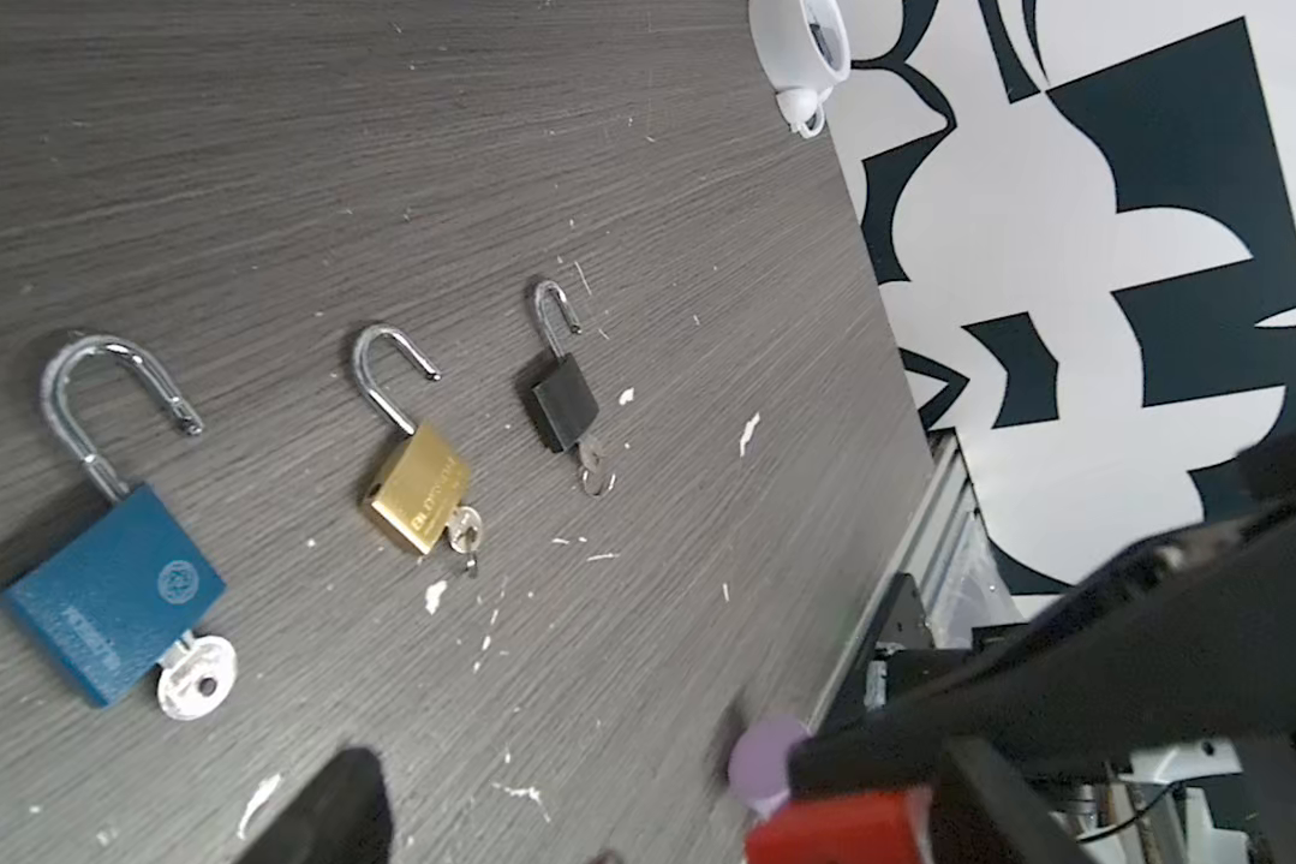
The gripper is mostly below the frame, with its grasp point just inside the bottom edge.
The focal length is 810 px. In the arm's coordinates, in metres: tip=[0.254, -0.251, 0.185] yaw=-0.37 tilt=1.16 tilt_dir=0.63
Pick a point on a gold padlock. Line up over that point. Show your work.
Gold padlock: pixel (423, 502)
Going straight down, the gripper lands at: (78, 766)
Error right in the image ≈ 0.082 m
Error up in the image ≈ 0.071 m
Image right, in the arm's axes = (cos(yaw), sin(yaw)) = (cos(-0.37), sin(-0.37)) = (0.932, -0.362)
Image up, in the arm's axes = (-sin(yaw), cos(yaw)) = (0.362, 0.932)
Move = error right × image right + error up × image up = 0.082 × (0.932, -0.362) + 0.071 × (0.362, 0.932) = (0.102, 0.036) m
Goal = tip + move = (0.254, -0.251) + (0.102, 0.036) = (0.356, -0.215) m
Length of the move = √(0.102² + 0.036²) = 0.108 m
Lined up before moving (within 0.02 m)? 0.108 ≥ 0.02, so no
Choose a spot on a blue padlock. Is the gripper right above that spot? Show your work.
Blue padlock: pixel (117, 599)
Going straight down, the gripper lands at: (78, 766)
Error right in the image ≈ -0.005 m, after correcting for the viewing angle (in raw pixels, the point is right of the landing spot)
Error up in the image ≈ 0.033 m
Image right, in the arm's axes = (cos(yaw), sin(yaw)) = (cos(-0.37), sin(-0.37)) = (0.932, -0.362)
Image up, in the arm's axes = (-sin(yaw), cos(yaw)) = (0.362, 0.932)
Move = error right × image right + error up × image up = -0.005 × (0.932, -0.362) + 0.033 × (0.362, 0.932) = (0.007, 0.033) m
Goal = tip + move = (0.254, -0.251) + (0.007, 0.033) = (0.261, -0.218) m
Length of the move = √(0.007² + 0.033²) = 0.034 m
Lined up (within 0.02 m)? 0.034 ≥ 0.02, so no
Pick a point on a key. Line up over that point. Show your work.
Key: pixel (195, 677)
Going straight down, the gripper lands at: (78, 766)
Error right in the image ≈ 0.020 m
Error up in the image ≈ 0.018 m
Image right, in the arm's axes = (cos(yaw), sin(yaw)) = (cos(-0.37), sin(-0.37)) = (0.932, -0.362)
Image up, in the arm's axes = (-sin(yaw), cos(yaw)) = (0.362, 0.932)
Move = error right × image right + error up × image up = 0.020 × (0.932, -0.362) + 0.018 × (0.362, 0.932) = (0.025, 0.010) m
Goal = tip + move = (0.254, -0.251) + (0.025, 0.010) = (0.279, -0.241) m
Length of the move = √(0.025² + 0.010²) = 0.027 m
Lined up before moving (within 0.02 m)? 0.027 ≥ 0.02, so no
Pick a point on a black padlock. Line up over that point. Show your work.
Black padlock: pixel (561, 400)
Going straight down, the gripper lands at: (78, 766)
Error right in the image ≈ 0.144 m
Error up in the image ≈ 0.123 m
Image right, in the arm's axes = (cos(yaw), sin(yaw)) = (cos(-0.37), sin(-0.37)) = (0.932, -0.362)
Image up, in the arm's axes = (-sin(yaw), cos(yaw)) = (0.362, 0.932)
Move = error right × image right + error up × image up = 0.144 × (0.932, -0.362) + 0.123 × (0.362, 0.932) = (0.179, 0.063) m
Goal = tip + move = (0.254, -0.251) + (0.179, 0.063) = (0.433, -0.188) m
Length of the move = √(0.179² + 0.063²) = 0.190 m
Lined up before moving (within 0.02 m)? 0.190 ≥ 0.02, so no
